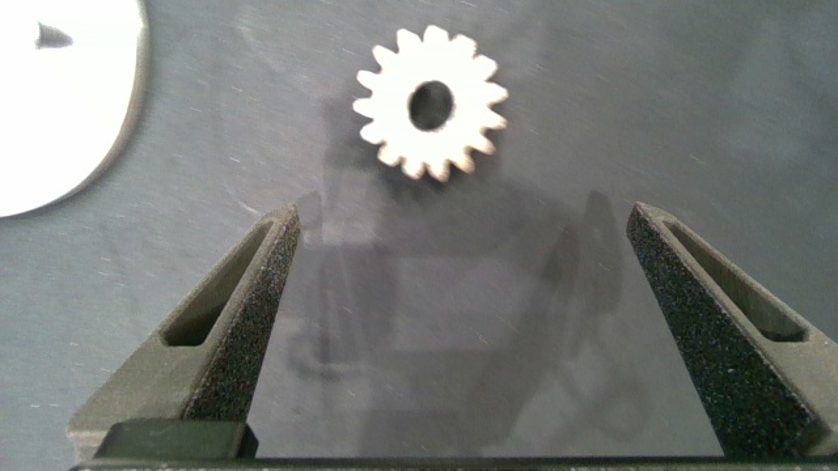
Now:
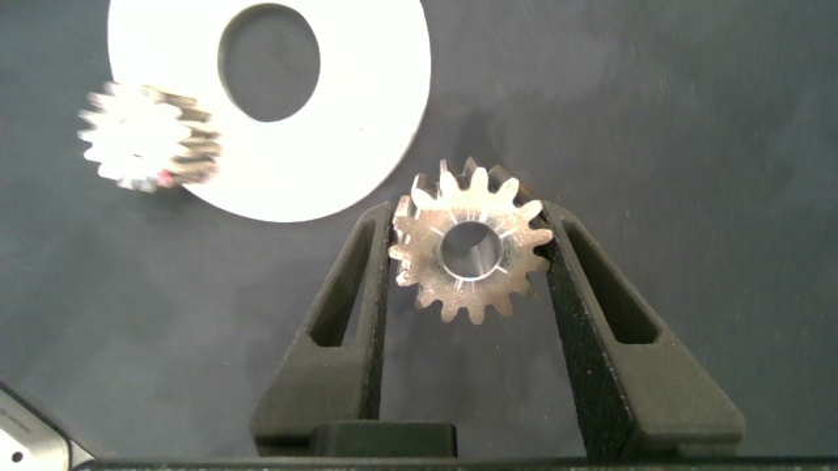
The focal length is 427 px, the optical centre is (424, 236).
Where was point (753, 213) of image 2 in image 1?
[608, 61]
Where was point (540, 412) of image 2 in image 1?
[421, 375]
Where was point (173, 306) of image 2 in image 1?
out of view
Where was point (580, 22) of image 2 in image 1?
out of view
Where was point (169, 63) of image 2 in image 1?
out of view
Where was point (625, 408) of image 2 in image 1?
on the gripper
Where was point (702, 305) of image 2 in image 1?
[577, 197]
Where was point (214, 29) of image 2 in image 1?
out of view
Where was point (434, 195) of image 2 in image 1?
moved
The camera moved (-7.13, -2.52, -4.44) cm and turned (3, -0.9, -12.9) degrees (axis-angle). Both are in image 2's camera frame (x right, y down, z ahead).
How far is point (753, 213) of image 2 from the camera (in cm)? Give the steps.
Match in image 1: (608, 61)
Lens distortion: small
With the camera's turn undone = (608, 61) rotated by (-3, 0.9, 12.9) degrees = (644, 131)
Shift in x = 644 - 753 = -109 px
Pixels from centre = 644 - 424 = 220 px
Depth = (focal length * move right - pixels from centre * move ahead) / shift = (427 * (-7.13) - 220 * (-4.44)) / (-109) = (-3044.51 - (-976.8)) / (-109) = -2067.71 / (-109) = 19.0 cm
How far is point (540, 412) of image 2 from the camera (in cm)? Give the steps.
Match in image 1: (421, 375)
Lens distortion: small
With the camera's turn undone = (421, 375) rotated by (-3, 0.9, 12.9) degrees = (394, 396)
Shift in x = 394 - 540 = -146 px
Pixels from centre = 394 - 424 = -30 px
Depth = (focal length * move right - pixels from centre * move ahead) / shift = (427 * (-7.13) - (-30) * (-4.44)) / (-146) = (-3044.51 - 133.2) / (-146) = -3177.71 / (-146) = 21.8 cm
